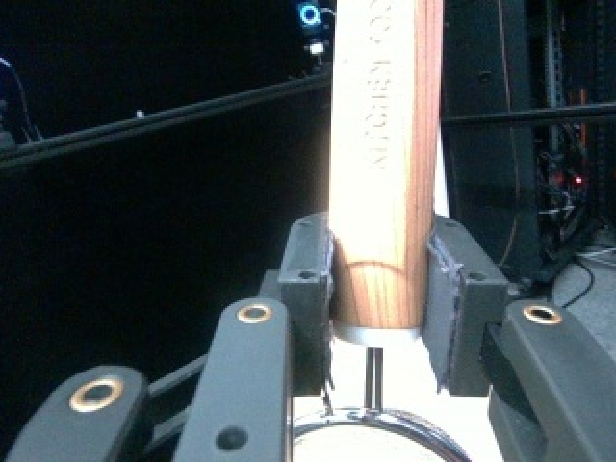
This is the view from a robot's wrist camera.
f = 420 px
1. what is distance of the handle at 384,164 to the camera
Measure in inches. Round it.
roughly 4 inches
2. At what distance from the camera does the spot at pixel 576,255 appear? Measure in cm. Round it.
roughly 178 centimeters
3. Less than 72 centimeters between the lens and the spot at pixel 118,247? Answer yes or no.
no
